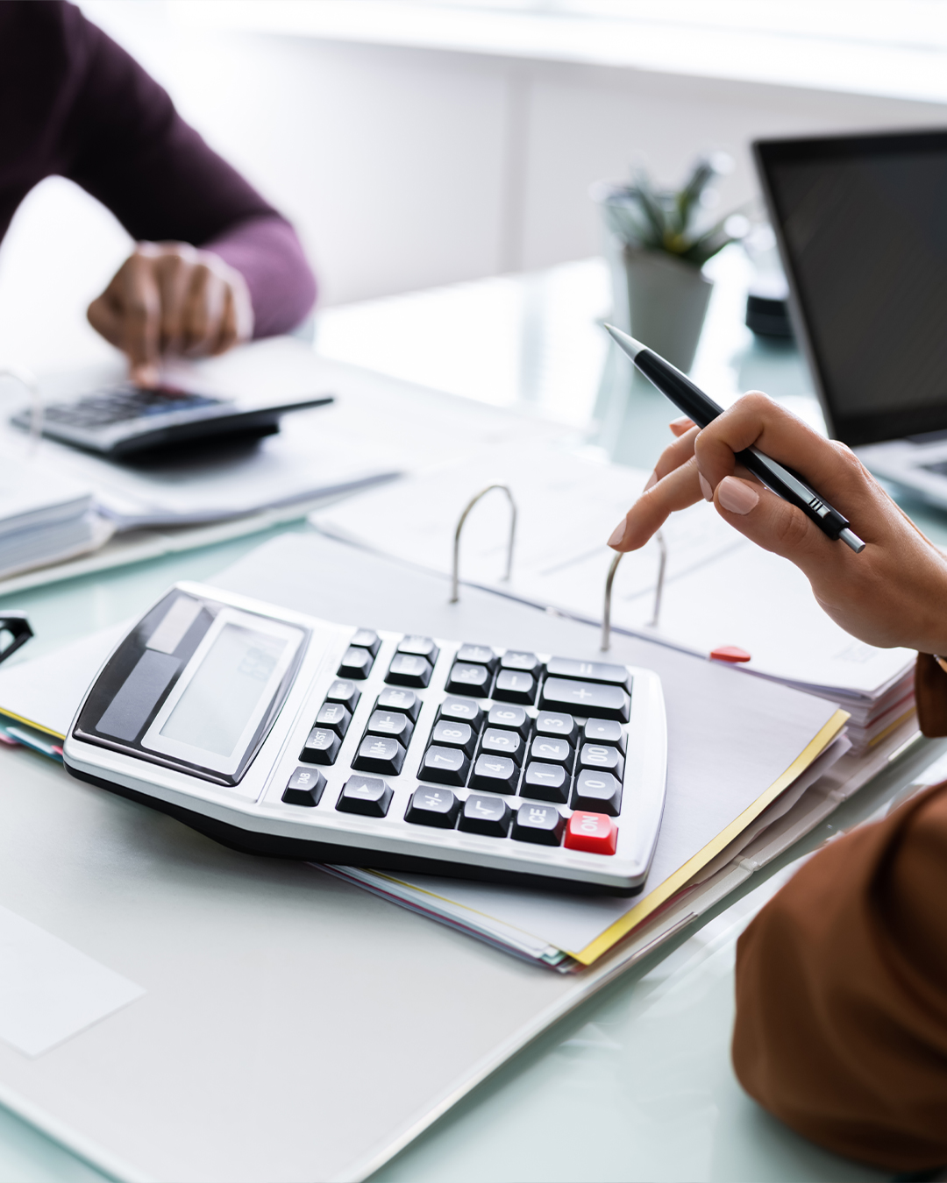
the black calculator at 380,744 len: 18 centimetres
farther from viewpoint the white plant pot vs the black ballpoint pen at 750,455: the white plant pot
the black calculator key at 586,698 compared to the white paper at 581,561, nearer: the black calculator key
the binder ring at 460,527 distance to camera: 65 centimetres
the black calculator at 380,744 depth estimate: 55 centimetres
